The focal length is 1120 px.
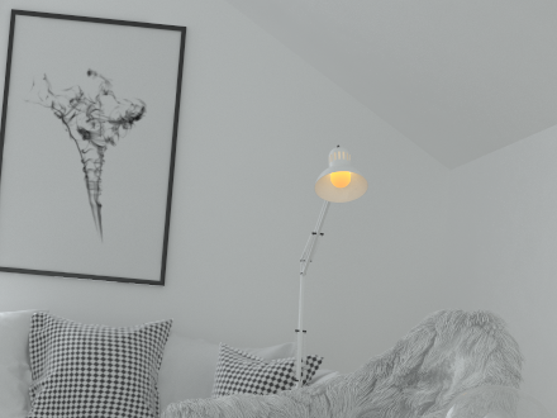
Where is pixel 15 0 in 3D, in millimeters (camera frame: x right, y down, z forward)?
(-1073, -854, 4576)

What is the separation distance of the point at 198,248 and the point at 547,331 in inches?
59.5

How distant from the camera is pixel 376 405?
2925 millimetres

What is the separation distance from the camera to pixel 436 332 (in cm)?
296

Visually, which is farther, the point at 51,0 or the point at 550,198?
the point at 51,0

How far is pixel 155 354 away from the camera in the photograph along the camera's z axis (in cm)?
407

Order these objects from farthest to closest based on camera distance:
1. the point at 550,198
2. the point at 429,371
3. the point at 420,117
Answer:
the point at 420,117
the point at 550,198
the point at 429,371

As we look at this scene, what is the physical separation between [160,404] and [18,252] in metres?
0.93

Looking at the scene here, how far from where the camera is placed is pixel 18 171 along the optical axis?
4497mm

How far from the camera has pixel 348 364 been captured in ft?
15.3

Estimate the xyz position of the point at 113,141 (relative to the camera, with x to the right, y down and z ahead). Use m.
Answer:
(-0.67, -0.28, 4.58)

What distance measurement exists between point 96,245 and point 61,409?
883 millimetres

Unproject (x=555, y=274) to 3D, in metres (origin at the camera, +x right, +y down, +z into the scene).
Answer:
(0.86, 0.21, 3.67)

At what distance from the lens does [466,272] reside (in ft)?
14.7

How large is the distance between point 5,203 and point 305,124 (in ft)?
4.19

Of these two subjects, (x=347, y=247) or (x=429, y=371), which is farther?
(x=347, y=247)

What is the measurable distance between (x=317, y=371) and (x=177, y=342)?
560mm

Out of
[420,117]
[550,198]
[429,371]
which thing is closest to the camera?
[429,371]

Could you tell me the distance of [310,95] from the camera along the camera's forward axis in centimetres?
475

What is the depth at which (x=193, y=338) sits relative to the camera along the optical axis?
166 inches

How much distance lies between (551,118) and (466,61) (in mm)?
327

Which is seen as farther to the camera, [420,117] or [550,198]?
[420,117]

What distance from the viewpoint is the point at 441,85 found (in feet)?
13.5
